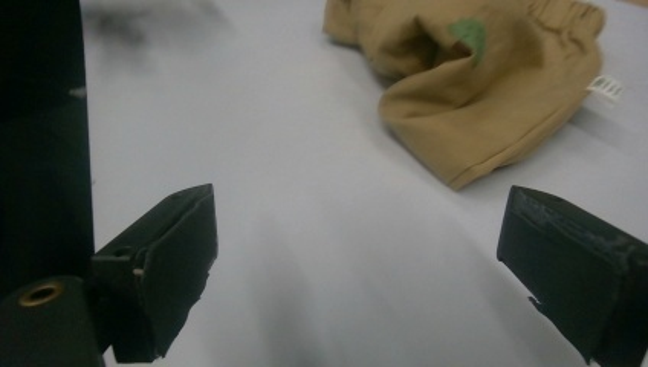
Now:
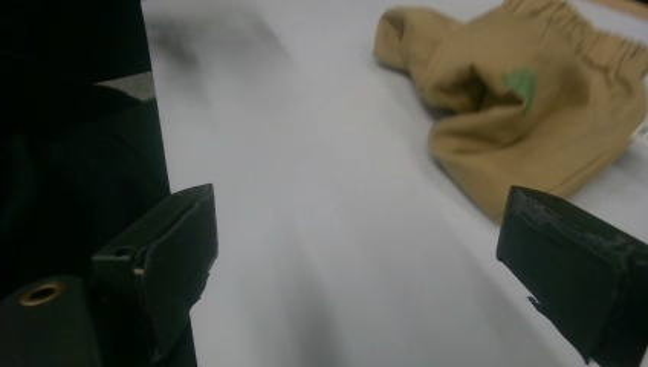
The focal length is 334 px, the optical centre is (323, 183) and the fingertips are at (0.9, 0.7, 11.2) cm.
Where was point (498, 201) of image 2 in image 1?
[454, 164]
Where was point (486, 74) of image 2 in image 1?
[432, 25]
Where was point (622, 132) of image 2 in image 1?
[578, 85]
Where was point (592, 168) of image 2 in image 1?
[549, 122]
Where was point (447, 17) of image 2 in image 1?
out of view
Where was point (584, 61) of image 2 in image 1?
[536, 23]
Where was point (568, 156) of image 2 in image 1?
[525, 112]
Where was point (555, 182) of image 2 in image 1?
[513, 138]
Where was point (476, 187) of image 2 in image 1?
[429, 151]
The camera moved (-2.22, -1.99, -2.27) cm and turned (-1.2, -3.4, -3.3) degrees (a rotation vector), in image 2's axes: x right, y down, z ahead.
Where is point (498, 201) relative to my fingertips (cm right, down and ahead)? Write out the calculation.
In image 1: (454, 164)
Lens distortion: small
Without the rotation = (454, 164) rotated by (1.2, 3.4, 3.3) degrees = (479, 165)
Parallax in y = 165 - 201 = -36 px
Pixels from centre = 165 - 183 = -18 px
Depth = (focal length * move down - pixels from centre * move ahead) / parallax = (334 * (-1.99) - (-18) * (-2.27)) / (-36) = (-664.66 - 40.86) / (-36) = -705.52 / (-36) = 19.6 cm
Right of the camera = (x - centre x) * depth / focal length = (498 - 323) * 19.6 / 334 = 10.3 cm
Down from the camera = (y - centre y) * depth / focal length = (201 - 183) * 19.6 / 334 = 1.1 cm
Offset = (right, down, depth) - fingertips = (10.3, 1.1, 19.6) - (0.9, 0.7, 11.2) = (9.4, 0.4, 8.4) cm
Is that point where the fingertips would close? no
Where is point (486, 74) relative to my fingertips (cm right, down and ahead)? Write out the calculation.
In image 1: (432, 25)
Lens distortion: small
Without the rotation = (432, 25) rotated by (1.2, 3.4, 3.3) degrees = (465, 20)
Parallax in y = 20 - 74 = -54 px
Pixels from centre = 20 - 183 = -163 px
Depth = (focal length * move down - pixels from centre * move ahead) / parallax = (334 * (-1.99) - (-163) * (-2.27)) / (-54) = (-664.66 - 370.01) / (-54) = -1034.67 / (-54) = 19.2 cm
Right of the camera = (x - centre x) * depth / focal length = (486 - 323) * 19.2 / 334 = 9.4 cm
Down from the camera = (y - centre y) * depth / focal length = (74 - 183) * 19.2 / 334 = -6.3 cm
Offset = (right, down, depth) - fingertips = (9.4, -6.3, 19.2) - (0.9, 0.7, 11.2) = (8.5, -7.0, 8.0) cm
Is that point where the fingertips would close? no
